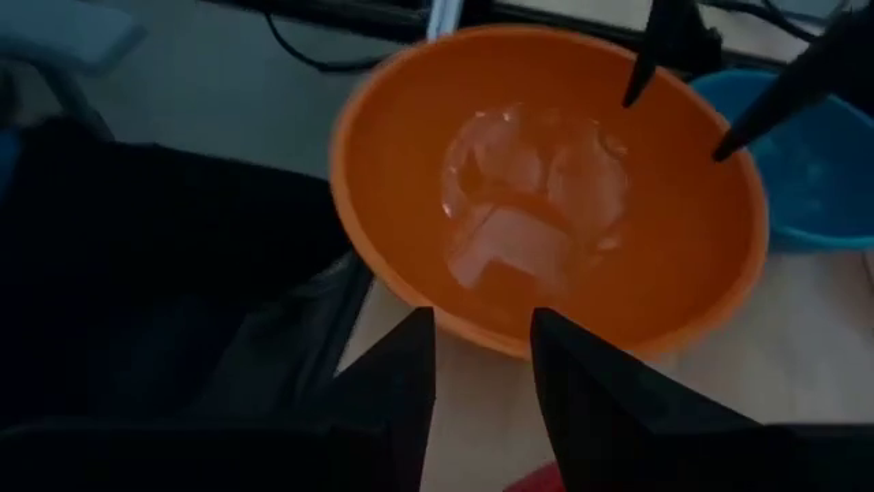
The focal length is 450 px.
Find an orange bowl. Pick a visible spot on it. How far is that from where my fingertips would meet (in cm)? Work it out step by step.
Where the fingertips would meet: pixel (482, 323), depth ≈ 10.9 cm
Orange bowl: pixel (546, 178), depth ≈ 30.4 cm
Ahead = object depth − fingertip depth = 30.4 − 10.9 = 19.5 cm
Right of the fingertips ≈ 6.3 cm
Down from the fingertips ≈ -6.6 cm
Distance = √(ahead² + right² + down²) = √(19.5² + 6.3² + (-6.6)²) = 21.5 cm
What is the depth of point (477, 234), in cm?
29.2
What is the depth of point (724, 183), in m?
0.242
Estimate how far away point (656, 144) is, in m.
0.276
